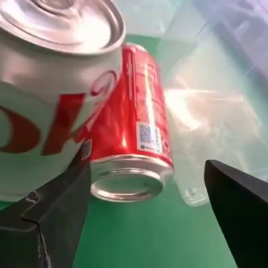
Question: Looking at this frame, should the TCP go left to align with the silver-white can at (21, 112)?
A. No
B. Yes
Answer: B. Yes

